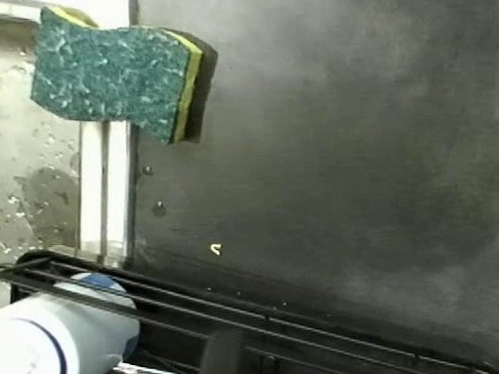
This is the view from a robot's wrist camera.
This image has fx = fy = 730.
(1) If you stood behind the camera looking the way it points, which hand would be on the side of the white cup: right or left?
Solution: left
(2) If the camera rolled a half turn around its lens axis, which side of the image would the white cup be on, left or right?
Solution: right
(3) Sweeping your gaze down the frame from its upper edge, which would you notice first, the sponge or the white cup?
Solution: the sponge
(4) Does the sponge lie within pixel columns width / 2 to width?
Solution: no
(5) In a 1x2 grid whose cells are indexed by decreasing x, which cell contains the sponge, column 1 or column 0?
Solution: column 1
